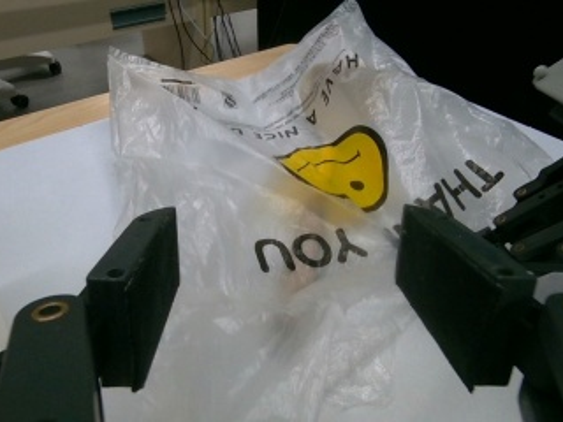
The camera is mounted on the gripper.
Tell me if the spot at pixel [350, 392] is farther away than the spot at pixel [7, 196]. no
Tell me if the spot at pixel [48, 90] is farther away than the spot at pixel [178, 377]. yes
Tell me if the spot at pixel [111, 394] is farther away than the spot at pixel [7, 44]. no
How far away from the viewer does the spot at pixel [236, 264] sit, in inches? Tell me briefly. The spot at pixel [236, 264] is at a depth of 10.4 inches.
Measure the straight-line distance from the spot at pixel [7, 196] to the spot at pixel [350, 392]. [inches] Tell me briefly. The distance from the spot at pixel [7, 196] to the spot at pixel [350, 392] is 11.5 inches.
